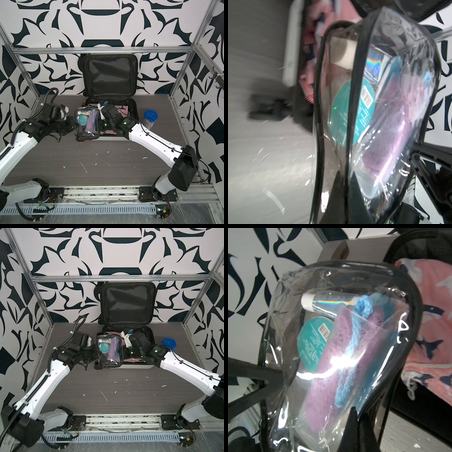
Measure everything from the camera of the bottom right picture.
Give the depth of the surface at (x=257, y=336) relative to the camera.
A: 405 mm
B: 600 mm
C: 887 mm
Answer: B
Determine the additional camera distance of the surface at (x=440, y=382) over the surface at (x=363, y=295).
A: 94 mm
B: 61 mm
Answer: A
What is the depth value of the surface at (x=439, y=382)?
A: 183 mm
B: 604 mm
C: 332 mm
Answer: A
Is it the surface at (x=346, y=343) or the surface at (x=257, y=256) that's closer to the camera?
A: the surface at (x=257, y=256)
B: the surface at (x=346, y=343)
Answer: B
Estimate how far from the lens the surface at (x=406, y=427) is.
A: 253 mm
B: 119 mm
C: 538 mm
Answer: A
